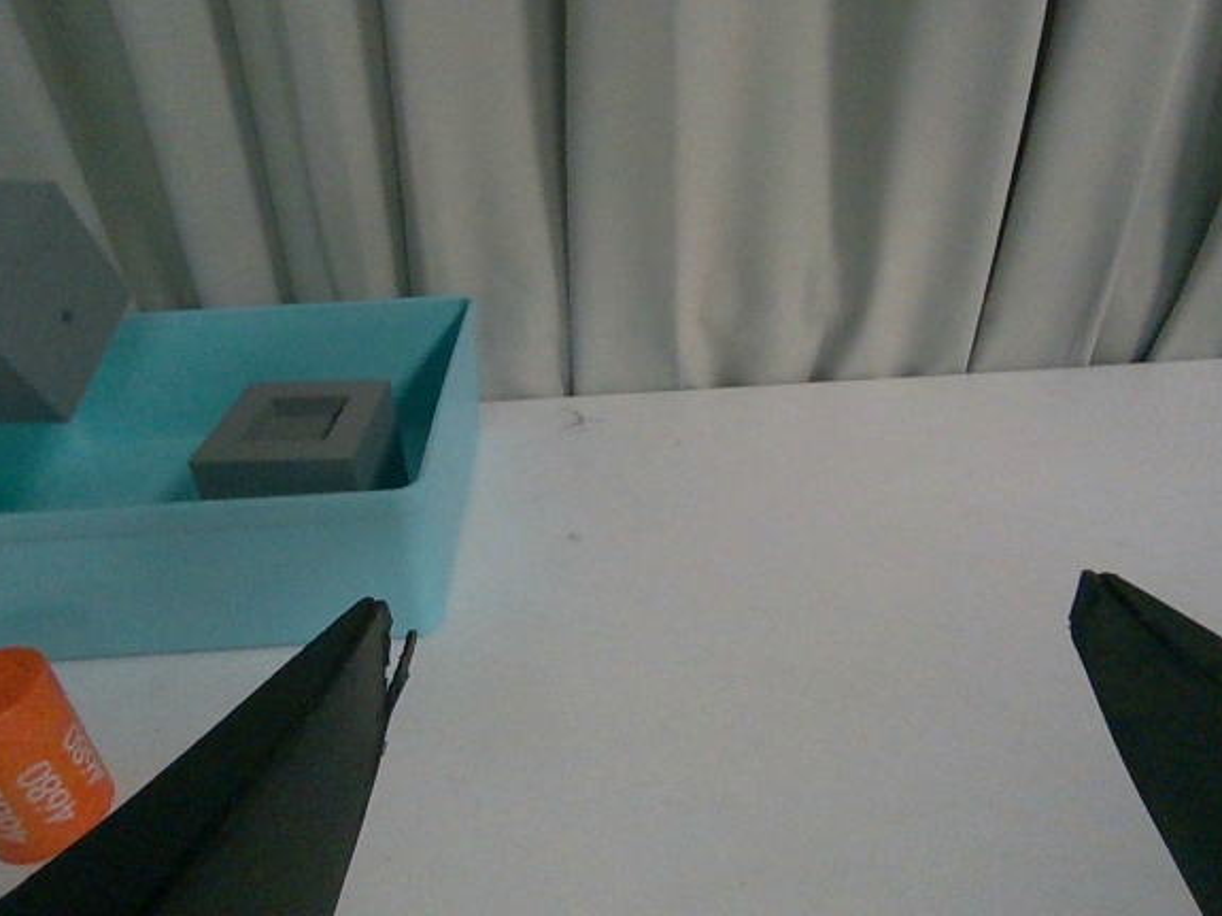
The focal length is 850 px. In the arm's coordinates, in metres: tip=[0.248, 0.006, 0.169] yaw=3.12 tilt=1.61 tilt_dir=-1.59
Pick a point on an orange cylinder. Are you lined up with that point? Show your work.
Orange cylinder: at (30, 783)
Spot straight below the gripper: below the image
Gap right in the image: about -0.255 m
Gap up in the image: about 0.151 m
Image right, in the arm's axes = (cos(yaw), sin(yaw)) = (cos(3.12), sin(3.12)) = (-1.000, 0.022)
Image up, in the arm's axes = (-sin(yaw), cos(yaw)) = (-0.022, -1.000)
Move = gap right * image right + gap up * image up = -0.255 * (-1.000, 0.022) + 0.151 * (-0.022, -1.000) = (0.252, -0.157) m
Target = tip + move = (0.248, 0.006) + (0.252, -0.157) = (0.500, -0.151) m
Distance to move = sqrt(0.252^2 + (-0.157)^2) = 0.297 m
Lined up (within 0.02 m)? 0.297 >= 0.02, so no
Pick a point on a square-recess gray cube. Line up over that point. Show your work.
Square-recess gray cube: at (296, 436)
Spot straight below the gripper: below the image
Gap right in the image: about -0.206 m
Gap up in the image: about 0.345 m
Image right, in the arm's axes = (cos(yaw), sin(yaw)) = (cos(3.12), sin(3.12)) = (-1.000, 0.022)
Image up, in the arm's axes = (-sin(yaw), cos(yaw)) = (-0.022, -1.000)
Move = gap right * image right + gap up * image up = -0.206 * (-1.000, 0.022) + 0.345 * (-0.022, -1.000) = (0.198, -0.350) m
Target = tip + move = (0.248, 0.006) + (0.198, -0.350) = (0.446, -0.344) m
Distance to move = sqrt(0.198^2 + (-0.350)^2) = 0.402 m
Lined up to begin with (within 0.02 m)? 0.402 >= 0.02, so no
